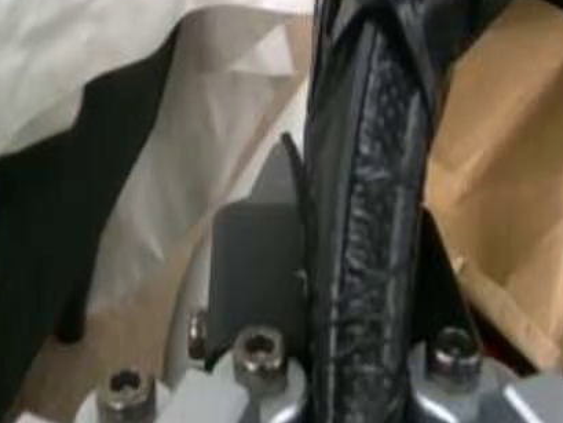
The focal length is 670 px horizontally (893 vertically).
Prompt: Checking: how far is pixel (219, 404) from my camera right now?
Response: Approximately 7.7 cm.

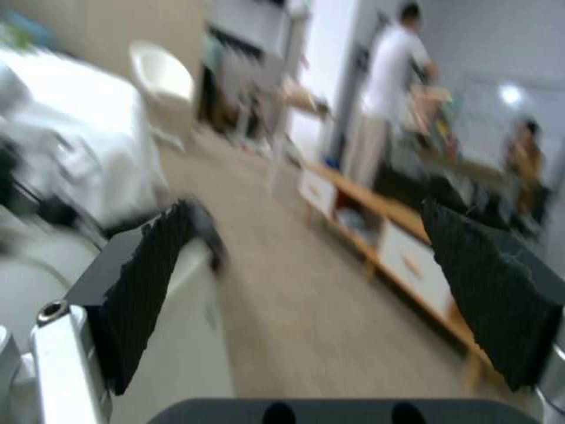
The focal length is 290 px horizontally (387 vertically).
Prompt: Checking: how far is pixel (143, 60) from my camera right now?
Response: Approximately 307.9 cm.

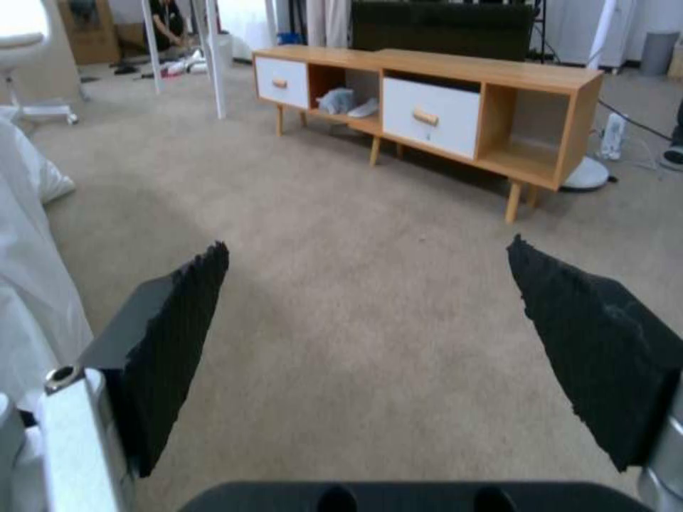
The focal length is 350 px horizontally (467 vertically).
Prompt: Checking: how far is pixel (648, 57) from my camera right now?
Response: Approximately 326.7 cm.

